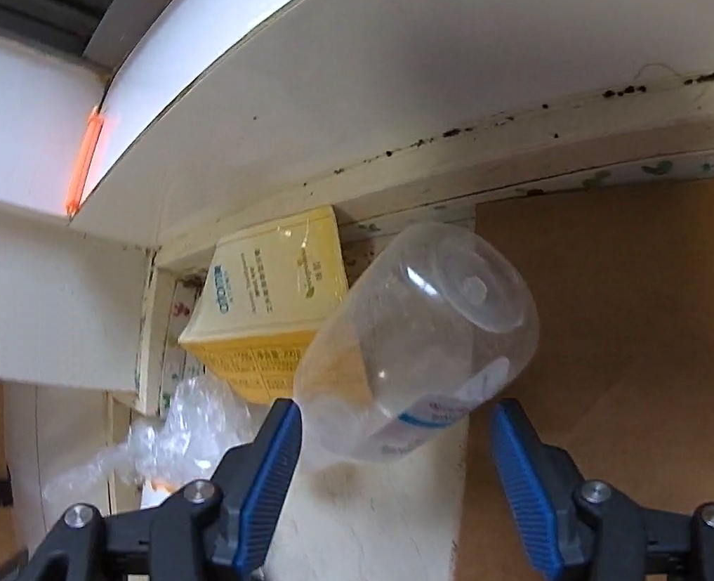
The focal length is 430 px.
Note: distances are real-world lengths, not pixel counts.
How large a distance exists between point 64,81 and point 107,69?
0.034m

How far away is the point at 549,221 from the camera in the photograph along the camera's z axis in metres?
0.142

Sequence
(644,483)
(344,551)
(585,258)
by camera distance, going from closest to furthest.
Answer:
(644,483)
(585,258)
(344,551)

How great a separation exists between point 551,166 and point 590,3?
0.195 feet

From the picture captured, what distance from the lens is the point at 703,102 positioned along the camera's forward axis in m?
0.079

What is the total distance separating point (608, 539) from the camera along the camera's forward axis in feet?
0.190

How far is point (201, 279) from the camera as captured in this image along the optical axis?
11.83 inches

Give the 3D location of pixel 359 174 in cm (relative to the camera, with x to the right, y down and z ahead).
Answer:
(0.0, -4.4, 15.9)

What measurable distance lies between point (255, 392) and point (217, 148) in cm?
11.8

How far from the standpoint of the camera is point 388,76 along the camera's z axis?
0.354 ft

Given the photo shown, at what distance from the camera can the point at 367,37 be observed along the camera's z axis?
93 millimetres

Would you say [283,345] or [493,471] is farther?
[283,345]

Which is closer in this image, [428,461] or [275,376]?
[428,461]

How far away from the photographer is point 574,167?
0.121 meters

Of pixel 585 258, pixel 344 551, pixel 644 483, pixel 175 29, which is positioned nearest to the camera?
pixel 644 483

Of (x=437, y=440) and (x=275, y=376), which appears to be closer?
(x=437, y=440)

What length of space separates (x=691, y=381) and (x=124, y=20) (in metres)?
0.330

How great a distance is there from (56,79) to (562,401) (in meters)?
0.351

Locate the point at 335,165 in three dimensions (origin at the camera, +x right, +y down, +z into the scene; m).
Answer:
(-0.009, -0.048, 0.161)

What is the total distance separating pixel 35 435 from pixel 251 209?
11.34 inches

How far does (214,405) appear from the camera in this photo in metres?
0.205

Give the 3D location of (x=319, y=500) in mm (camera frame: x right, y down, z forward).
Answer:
(-21, 107, 202)

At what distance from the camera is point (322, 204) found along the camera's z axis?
0.174 meters
